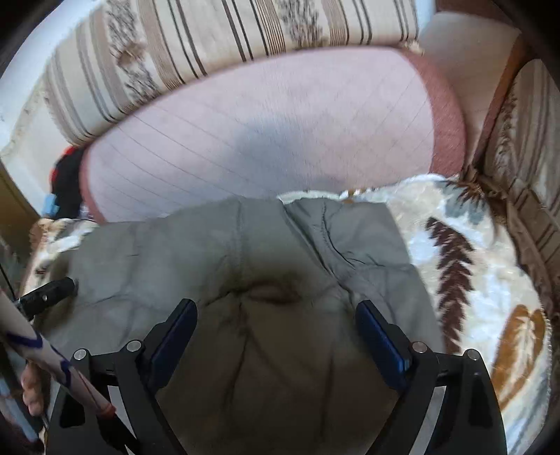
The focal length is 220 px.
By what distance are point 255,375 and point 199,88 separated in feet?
1.185

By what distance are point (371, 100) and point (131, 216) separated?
0.454 m

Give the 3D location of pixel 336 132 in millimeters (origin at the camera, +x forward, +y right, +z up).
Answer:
(248, 78, 143)

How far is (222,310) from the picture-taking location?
0.136 m

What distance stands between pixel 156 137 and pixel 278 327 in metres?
0.326

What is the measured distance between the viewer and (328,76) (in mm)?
223

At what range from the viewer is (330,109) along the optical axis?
0.771 feet

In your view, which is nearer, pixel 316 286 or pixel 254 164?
pixel 316 286

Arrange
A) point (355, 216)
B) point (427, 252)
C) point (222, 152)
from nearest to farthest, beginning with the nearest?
point (355, 216) → point (427, 252) → point (222, 152)

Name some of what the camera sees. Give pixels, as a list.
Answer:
- striped armrest [525, 156]

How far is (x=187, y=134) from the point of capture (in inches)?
10.53

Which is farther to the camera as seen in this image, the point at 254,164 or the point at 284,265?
the point at 254,164

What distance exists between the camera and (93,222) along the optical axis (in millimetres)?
421

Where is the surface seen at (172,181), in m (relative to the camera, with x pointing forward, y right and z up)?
(0.305, -0.166, 0.095)

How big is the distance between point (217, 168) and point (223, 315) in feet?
0.744

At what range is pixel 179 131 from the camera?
0.876 feet

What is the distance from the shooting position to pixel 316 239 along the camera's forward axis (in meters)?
0.155

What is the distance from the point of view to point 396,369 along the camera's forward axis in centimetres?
6.2
